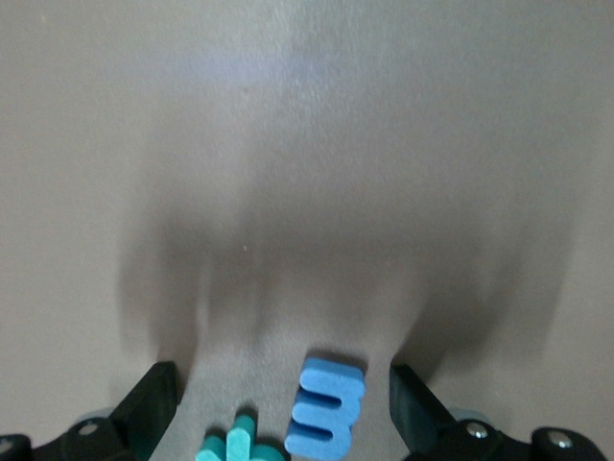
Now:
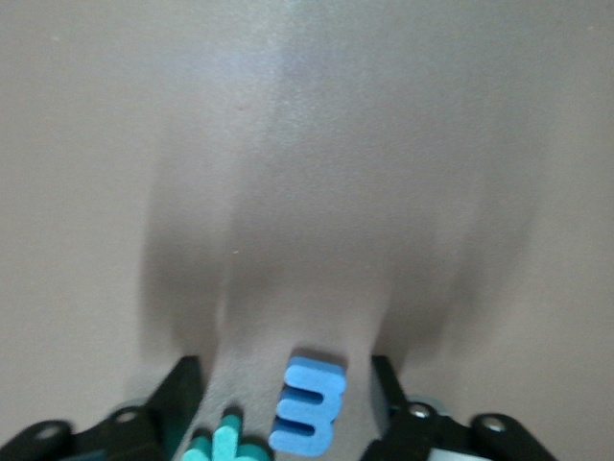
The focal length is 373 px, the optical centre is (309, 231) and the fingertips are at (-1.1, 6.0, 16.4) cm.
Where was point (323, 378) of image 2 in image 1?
[341, 382]
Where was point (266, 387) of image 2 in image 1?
[281, 389]
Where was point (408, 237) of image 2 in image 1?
[435, 230]
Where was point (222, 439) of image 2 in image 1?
[235, 441]
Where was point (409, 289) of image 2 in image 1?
[437, 287]
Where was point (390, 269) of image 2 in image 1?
[416, 264]
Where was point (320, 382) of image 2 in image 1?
[338, 386]
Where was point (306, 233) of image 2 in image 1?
[320, 226]
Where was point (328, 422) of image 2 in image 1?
[346, 427]
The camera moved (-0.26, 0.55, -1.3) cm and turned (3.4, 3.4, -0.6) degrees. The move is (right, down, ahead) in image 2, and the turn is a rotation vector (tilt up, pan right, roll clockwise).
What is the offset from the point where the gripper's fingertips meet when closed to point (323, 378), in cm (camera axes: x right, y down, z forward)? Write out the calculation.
Match in image 1: (341, 382)
Lens distortion: small
Without the rotation = (341, 382) rotated by (-3.4, -3.4, 0.6) degrees = (318, 408)
Shift in y = 408 − 378 = 30 px
Pixels from centre = 408 − 231 = 177 px
Depth = (focal length × move down − pixels from centre × move ahead) ÷ shift = (373 × 0.55 − 177 × (-1.3)) ÷ 30 = (205.15 − (-230.1)) ÷ 30 = 435.25 ÷ 30 = 14.5 cm
Right of the camera = (x − centre x) × depth ÷ focal length = (323 − 309) × 14.5 ÷ 373 = 0.5 cm
Down from the camera = (y − centre y) × depth ÷ focal length = (378 − 231) × 14.5 ÷ 373 = 5.7 cm
Offset = (right, down, depth) − fingertips = (0.5, 5.7, 14.5) − (-1.1, 6.0, 16.4) = (1.6, -0.3, -1.9) cm
Between the fingers? yes
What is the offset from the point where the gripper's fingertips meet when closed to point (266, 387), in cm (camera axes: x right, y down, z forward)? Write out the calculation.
Match in image 1: (281, 389)
Lens distortion: small
Without the rotation = (281, 389) rotated by (-3.4, -3.4, 0.6) degrees = (256, 417)
Shift in y = 417 − 387 = 30 px
Pixels from centre = 417 − 231 = 186 px
Depth = (focal length × move down − pixels from centre × move ahead) ÷ shift = (373 × 0.55 − 186 × (-1.3)) ÷ 30 = (205.15 − (-241.8)) ÷ 30 = 446.95 ÷ 30 = 14.9 cm
Right of the camera = (x − centre x) × depth ÷ focal length = (266 − 309) × 14.9 ÷ 373 = -1.7 cm
Down from the camera = (y − centre y) × depth ÷ focal length = (387 − 231) × 14.9 ÷ 373 = 6.2 cm
Offset = (right, down, depth) − fingertips = (-1.7, 6.2, 14.9) − (-1.1, 6.0, 16.4) = (-0.6, 0.2, -1.5) cm
Between the fingers? yes
